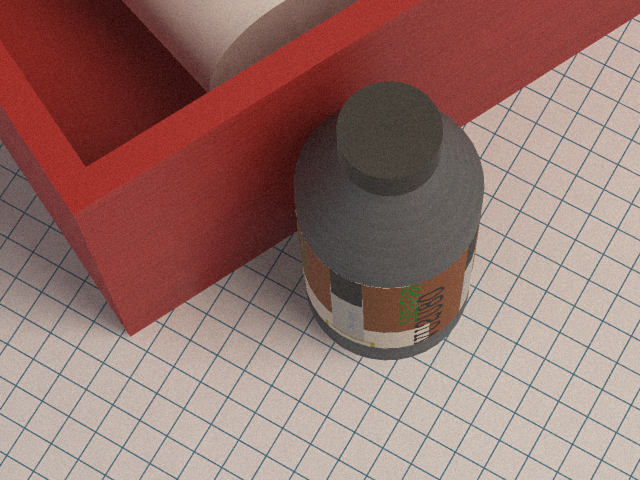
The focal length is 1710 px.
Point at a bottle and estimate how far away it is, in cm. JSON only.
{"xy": [388, 221], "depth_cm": 49.7}
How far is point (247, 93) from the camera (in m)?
0.501
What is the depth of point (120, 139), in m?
0.625
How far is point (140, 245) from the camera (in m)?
0.538
